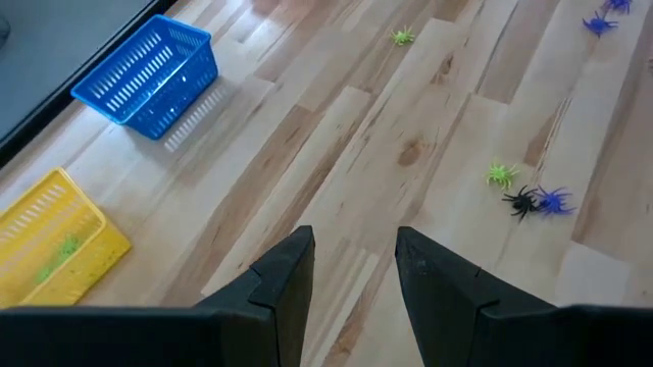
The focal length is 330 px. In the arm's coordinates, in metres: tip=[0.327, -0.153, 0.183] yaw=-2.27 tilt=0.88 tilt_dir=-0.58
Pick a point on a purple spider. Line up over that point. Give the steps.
Purple spider: pixel (599, 25)
Where the gripper would land: (376, 322)
Error right in the picture: about 0.275 m
Error up in the picture: about 0.305 m
Picture right, in the arm's axes = (cos(yaw), sin(yaw)) = (cos(-2.27), sin(-2.27)) = (-0.644, -0.765)
Picture up, in the arm's axes = (-sin(yaw), cos(yaw)) = (0.765, -0.644)
Move = error right * picture right + error up * picture up = 0.275 * (-0.644, -0.765) + 0.305 * (0.765, -0.644) = (0.056, -0.407) m
New position = tip + move = (0.327, -0.153) + (0.056, -0.407) = (0.383, -0.560) m
Length of the move = sqrt(0.056^2 + (-0.407)^2) = 0.411 m
Lined up before the move (within 0.02 m)? 0.411 >= 0.02, so no
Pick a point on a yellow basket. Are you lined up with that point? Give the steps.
Yellow basket: pixel (53, 215)
Where the gripper would land: (376, 322)
Error right in the picture: about -0.340 m
Error up in the picture: about 0.112 m
Picture right, in the arm's axes = (cos(yaw), sin(yaw)) = (cos(-2.27), sin(-2.27)) = (-0.644, -0.765)
Picture up, in the arm's axes = (-sin(yaw), cos(yaw)) = (0.765, -0.644)
Move = error right * picture right + error up * picture up = -0.340 * (-0.644, -0.765) + 0.112 * (0.765, -0.644) = (0.305, 0.188) m
New position = tip + move = (0.327, -0.153) + (0.305, 0.188) = (0.632, 0.035) m
Length of the move = sqrt(0.305^2 + 0.188^2) = 0.358 m
Lined up (within 0.02 m)? 0.358 >= 0.02, so no
